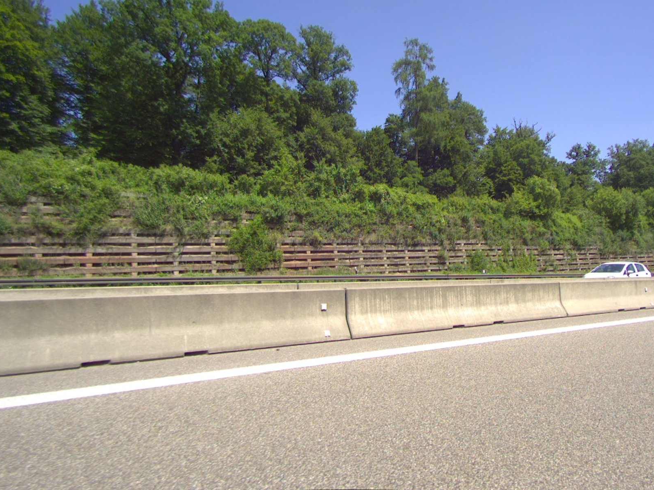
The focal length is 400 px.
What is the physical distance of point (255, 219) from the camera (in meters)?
29.8

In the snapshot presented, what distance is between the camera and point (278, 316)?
633 centimetres

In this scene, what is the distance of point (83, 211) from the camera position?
25.3 meters

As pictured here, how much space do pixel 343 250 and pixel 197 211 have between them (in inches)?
455

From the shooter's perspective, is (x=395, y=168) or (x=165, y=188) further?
(x=395, y=168)

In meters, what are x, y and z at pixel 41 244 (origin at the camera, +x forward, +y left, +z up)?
(24.19, 16.28, 0.03)

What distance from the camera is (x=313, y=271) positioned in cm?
2716

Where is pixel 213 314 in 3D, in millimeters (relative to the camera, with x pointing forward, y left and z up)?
(5855, 1600, -956)

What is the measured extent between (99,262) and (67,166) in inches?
236

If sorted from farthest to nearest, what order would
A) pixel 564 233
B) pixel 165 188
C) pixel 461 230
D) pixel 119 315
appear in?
pixel 564 233, pixel 461 230, pixel 165 188, pixel 119 315

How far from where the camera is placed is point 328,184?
114 feet

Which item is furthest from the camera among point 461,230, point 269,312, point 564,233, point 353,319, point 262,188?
point 564,233

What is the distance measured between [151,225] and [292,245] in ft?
32.0

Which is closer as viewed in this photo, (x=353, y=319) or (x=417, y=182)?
(x=353, y=319)

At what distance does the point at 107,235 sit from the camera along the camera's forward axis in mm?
25774

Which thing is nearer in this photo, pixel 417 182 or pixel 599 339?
pixel 599 339

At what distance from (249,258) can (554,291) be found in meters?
22.4

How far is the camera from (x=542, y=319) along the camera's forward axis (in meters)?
8.35

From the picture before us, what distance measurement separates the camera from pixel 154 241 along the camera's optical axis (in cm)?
2716

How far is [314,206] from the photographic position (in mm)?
32722

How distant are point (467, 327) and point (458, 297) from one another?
0.75 meters

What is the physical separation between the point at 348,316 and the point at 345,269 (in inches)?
916

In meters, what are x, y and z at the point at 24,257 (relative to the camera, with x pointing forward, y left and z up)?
(23.63, 16.80, -0.65)
